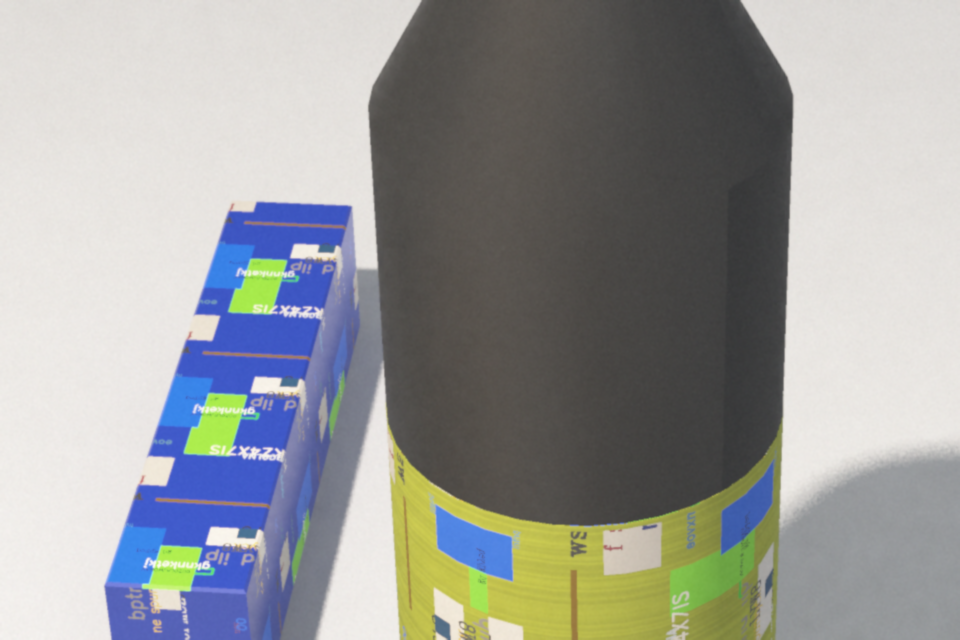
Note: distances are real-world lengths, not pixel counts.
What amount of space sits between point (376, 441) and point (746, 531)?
269mm

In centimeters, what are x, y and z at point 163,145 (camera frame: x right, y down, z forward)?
(-10.9, -6.0, 106.2)

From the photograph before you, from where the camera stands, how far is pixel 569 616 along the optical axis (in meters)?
0.664

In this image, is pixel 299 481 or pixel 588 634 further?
pixel 299 481

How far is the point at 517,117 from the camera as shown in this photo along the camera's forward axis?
0.603m

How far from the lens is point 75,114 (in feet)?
3.544

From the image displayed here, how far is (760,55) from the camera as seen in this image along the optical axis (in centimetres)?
62.6

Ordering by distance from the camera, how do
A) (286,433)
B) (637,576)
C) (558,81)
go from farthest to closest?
1. (286,433)
2. (637,576)
3. (558,81)

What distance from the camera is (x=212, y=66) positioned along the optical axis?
110.4 cm

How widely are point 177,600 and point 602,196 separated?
9.71 inches

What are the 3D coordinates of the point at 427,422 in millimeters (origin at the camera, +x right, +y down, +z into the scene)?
(-11, 22, 653)

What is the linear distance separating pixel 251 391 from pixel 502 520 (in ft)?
0.749

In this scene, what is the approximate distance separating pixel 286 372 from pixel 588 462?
25.0 centimetres

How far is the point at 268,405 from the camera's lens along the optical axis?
0.865m

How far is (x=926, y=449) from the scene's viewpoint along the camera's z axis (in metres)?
0.915

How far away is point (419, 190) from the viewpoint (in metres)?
0.618

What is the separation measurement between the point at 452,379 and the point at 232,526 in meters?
0.197

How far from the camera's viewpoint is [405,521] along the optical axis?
2.239 ft

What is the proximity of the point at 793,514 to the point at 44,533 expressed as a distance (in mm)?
217

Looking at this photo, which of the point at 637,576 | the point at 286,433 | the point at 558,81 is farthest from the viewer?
the point at 286,433

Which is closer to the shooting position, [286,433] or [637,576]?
[637,576]

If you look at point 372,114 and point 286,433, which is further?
point 286,433

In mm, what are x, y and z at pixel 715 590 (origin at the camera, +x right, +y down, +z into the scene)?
(51, 59, 672)
